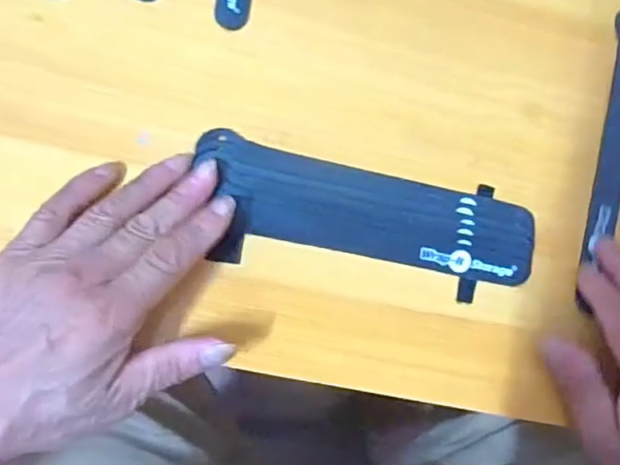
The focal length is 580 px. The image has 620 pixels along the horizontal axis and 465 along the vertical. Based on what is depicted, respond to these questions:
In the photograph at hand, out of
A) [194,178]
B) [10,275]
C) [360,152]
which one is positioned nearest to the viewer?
[10,275]

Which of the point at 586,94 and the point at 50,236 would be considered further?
the point at 586,94

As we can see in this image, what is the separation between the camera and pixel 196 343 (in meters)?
0.289

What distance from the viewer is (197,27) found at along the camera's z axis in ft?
1.116

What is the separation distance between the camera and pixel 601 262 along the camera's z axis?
1.108ft

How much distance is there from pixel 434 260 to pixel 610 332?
0.105 m

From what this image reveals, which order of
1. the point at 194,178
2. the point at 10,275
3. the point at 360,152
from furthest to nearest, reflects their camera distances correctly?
the point at 360,152, the point at 194,178, the point at 10,275

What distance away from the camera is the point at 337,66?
0.356 meters

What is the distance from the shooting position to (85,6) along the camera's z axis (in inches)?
13.36

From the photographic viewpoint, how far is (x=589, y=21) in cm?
36.9

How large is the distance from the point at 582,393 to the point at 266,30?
0.906 feet

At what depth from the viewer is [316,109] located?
0.348 m

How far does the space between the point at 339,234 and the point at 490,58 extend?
155 millimetres

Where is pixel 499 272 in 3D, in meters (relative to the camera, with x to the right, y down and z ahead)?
(0.112, 0.024, 0.335)

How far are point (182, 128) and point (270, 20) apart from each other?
84 mm

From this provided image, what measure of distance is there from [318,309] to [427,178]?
0.102m

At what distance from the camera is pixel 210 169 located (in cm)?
31.8

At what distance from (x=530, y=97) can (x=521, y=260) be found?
108mm

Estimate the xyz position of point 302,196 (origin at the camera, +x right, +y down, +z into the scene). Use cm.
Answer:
(-0.4, -2.0, 33.4)

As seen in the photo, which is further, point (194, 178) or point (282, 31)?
point (282, 31)

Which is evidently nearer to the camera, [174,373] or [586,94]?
[174,373]

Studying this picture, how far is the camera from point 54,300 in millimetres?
273

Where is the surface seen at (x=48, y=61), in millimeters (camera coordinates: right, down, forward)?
(-143, -94, 334)
